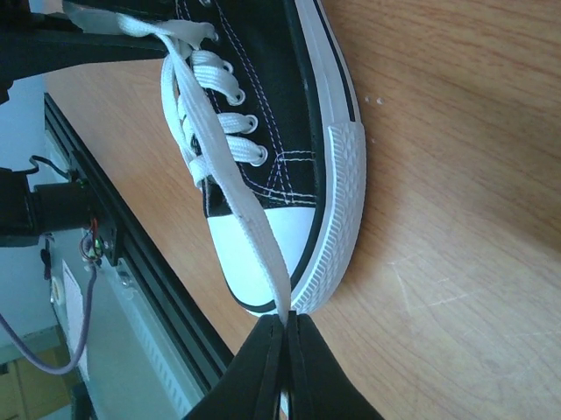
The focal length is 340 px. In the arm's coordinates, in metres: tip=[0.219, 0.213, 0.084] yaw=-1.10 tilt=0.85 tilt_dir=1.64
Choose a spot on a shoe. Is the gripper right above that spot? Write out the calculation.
Shoe: pixel (267, 65)
Going straight down, the gripper lands at: (413, 270)
Gap right in the image ≈ -0.055 m
Gap up in the image ≈ 0.088 m
Image right, in the arm's axes = (cos(yaw), sin(yaw)) = (cos(-1.10), sin(-1.10)) = (0.454, -0.891)
Image up, in the arm's axes = (-sin(yaw), cos(yaw)) = (0.891, 0.454)
Move = gap right × image right + gap up × image up = -0.055 × (0.454, -0.891) + 0.088 × (0.891, 0.454) = (0.053, 0.089) m
New position = tip + move = (0.219, 0.213) + (0.053, 0.089) = (0.272, 0.302) m
Distance to move = √(0.053² + 0.089²) = 0.104 m
Lined up (within 0.02 m)? 0.104 ≥ 0.02, so no
